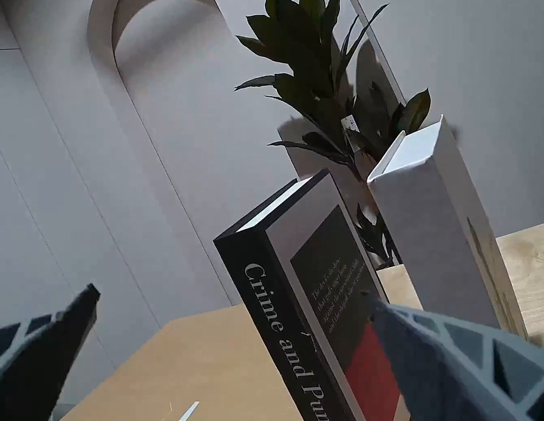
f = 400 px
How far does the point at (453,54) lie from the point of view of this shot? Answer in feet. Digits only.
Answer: 5.0
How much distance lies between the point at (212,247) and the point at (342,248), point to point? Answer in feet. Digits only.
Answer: 6.4
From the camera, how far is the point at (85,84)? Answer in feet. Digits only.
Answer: 6.5
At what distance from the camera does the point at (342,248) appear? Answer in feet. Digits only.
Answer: 1.2
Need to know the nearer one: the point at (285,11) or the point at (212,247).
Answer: point at (285,11)
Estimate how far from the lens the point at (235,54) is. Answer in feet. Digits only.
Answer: 6.0
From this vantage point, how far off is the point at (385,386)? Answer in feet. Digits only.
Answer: 1.2
